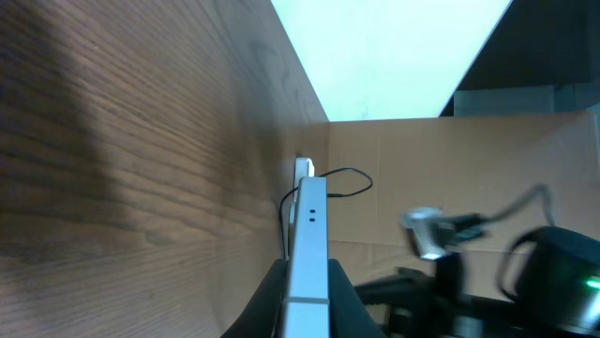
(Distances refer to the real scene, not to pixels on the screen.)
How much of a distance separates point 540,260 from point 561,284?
1.9 cm

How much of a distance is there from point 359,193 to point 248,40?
0.705 metres

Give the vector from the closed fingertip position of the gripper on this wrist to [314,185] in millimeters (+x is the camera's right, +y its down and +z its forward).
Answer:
(6, -28, 22)

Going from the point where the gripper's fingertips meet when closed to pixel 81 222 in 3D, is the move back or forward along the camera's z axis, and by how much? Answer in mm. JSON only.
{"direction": "forward", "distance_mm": 77}

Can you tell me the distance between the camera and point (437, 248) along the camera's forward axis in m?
0.245

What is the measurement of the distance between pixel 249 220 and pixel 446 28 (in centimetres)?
46.1

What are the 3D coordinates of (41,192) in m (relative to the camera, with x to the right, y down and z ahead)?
(-0.130, 0.012, 0.151)

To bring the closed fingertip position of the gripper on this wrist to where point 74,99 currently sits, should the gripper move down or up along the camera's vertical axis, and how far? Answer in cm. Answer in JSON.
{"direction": "up", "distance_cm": 7.2}

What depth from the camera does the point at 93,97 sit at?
0.585 ft

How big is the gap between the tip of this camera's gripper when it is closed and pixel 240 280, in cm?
32.2

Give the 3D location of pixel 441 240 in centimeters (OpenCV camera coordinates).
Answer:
(11.2, 5.7, 24.5)

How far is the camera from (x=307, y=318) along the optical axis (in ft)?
0.212

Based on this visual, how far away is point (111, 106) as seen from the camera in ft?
0.627

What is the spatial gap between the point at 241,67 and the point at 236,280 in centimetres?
26.4

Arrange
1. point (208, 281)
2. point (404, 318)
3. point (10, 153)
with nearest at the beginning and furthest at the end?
point (10, 153) → point (404, 318) → point (208, 281)

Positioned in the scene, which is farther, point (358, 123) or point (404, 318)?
point (358, 123)

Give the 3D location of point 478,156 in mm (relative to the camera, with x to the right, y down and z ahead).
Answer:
(533, -39, 915)

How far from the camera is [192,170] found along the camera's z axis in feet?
0.921

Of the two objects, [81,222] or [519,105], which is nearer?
[81,222]

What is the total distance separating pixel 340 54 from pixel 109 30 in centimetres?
50.5

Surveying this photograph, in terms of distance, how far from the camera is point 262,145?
0.459 m

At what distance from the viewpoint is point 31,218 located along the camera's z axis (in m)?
0.147

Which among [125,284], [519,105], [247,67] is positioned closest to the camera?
[125,284]

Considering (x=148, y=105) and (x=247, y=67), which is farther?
(x=247, y=67)

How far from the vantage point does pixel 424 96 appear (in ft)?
2.679

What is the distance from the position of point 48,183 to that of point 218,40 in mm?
225

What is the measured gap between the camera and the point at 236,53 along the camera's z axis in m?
0.363
